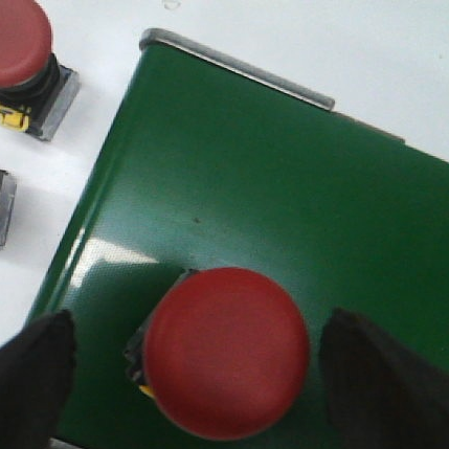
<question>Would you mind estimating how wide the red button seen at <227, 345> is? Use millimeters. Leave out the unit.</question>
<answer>39</answer>
